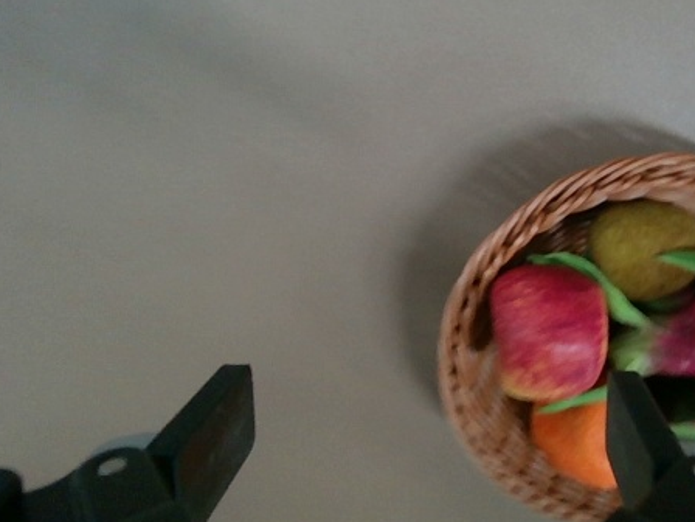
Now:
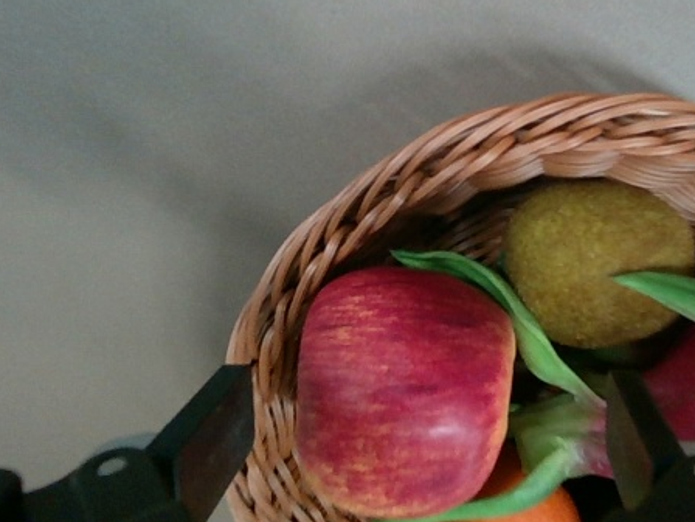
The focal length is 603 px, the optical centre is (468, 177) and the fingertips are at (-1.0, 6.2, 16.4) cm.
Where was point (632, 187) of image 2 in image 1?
[660, 202]
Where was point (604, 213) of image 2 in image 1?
[646, 220]
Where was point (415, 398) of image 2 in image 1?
[562, 330]
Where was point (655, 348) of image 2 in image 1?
[685, 295]
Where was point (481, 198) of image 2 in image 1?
[570, 217]
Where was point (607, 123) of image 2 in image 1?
[643, 172]
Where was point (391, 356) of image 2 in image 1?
[547, 310]
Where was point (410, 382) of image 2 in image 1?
[558, 322]
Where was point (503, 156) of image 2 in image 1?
[588, 197]
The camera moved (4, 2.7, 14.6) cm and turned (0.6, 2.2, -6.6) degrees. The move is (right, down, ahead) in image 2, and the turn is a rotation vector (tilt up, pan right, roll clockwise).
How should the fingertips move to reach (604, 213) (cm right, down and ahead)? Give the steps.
Same point in image 1: (646, 220)
Lens distortion: small
Without the rotation = (646, 220) rotated by (-0.6, -2.2, 6.6) degrees = (615, 245)
Disparity in y = 245 - 213 = 32 px
Pixels from centre = 245 - 177 = 68 px
Depth = (focal length × move down - pixels from centre × move ahead) / disparity = (603 × 2.7 - 68 × 14.6) / 32 = (1628.1 - 992.8) / 32 = 635.3 / 32 = 19.9 cm
Right of the camera = (x - centre x) × depth / focal length = (604 - 468) × 19.9 / 603 = 4.5 cm
Down from the camera = (y - centre y) × depth / focal length = (213 - 177) × 19.9 / 603 = 1.2 cm
From the fingertips = (right, down, depth) - fingertips = (4.5, 1.2, 19.9) - (-1.0, 6.2, 16.4) = (5.5, -5.0, 3.5) cm
Between the fingers? no
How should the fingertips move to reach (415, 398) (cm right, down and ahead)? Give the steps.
Same point in image 1: (562, 330)
Lens distortion: small
Without the rotation = (562, 330) rotated by (-0.6, -2.2, 6.6) degrees = (520, 344)
Disparity in x = 520 - 415 = 105 px
Pixels from centre = 520 - 468 = 52 px
Depth = (focal length × move right - pixels from centre × move ahead) / disparity = (603 × 4 - 52 × 14.6) / 105 = (2412 - 759.2) / 105 = 1652.8 / 105 = 15.7 cm
Right of the camera = (x - centre x) × depth / focal length = (415 - 468) × 15.7 / 603 = -1.4 cm
Down from the camera = (y - centre y) × depth / focal length = (398 - 177) × 15.7 / 603 = 5.8 cm
From the fingertips = (right, down, depth) - fingertips = (-1.4, 5.8, 15.7) - (-1.0, 6.2, 16.4) = (-0.4, -0.4, -0.7) cm
Between the fingers? yes
